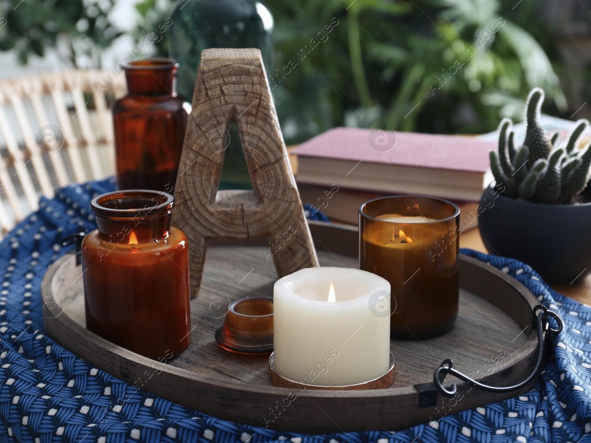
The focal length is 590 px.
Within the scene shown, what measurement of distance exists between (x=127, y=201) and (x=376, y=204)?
257mm

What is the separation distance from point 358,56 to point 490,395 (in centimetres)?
256

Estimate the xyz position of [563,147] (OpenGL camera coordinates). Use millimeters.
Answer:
(307, 85, -673)

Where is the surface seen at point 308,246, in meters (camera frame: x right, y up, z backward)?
(0.02, -0.03, -0.67)

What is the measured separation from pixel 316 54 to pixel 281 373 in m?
2.54

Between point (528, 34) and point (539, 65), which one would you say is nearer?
point (539, 65)

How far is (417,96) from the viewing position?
2.77 m

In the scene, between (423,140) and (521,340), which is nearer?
(521,340)

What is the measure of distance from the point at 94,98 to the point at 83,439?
1.19 m

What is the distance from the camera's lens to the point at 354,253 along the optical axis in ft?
2.65

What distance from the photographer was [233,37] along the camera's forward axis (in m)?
0.82

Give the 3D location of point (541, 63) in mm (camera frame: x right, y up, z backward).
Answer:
(1075, 691, -2565)

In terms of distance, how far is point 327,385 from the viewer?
476 millimetres

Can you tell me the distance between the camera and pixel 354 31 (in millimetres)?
2631

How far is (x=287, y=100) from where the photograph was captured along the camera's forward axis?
247 centimetres

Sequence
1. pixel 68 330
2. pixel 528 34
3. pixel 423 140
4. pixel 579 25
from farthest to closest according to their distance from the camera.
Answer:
1. pixel 579 25
2. pixel 528 34
3. pixel 423 140
4. pixel 68 330

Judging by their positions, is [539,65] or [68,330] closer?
[68,330]

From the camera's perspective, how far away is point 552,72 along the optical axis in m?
2.87

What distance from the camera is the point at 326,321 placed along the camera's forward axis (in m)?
0.46

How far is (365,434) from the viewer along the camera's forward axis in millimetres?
419

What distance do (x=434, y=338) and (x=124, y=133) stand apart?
18.6 inches

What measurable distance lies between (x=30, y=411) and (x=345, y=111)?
2.65 m

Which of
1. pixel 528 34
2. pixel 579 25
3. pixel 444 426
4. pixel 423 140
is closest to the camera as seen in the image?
pixel 444 426
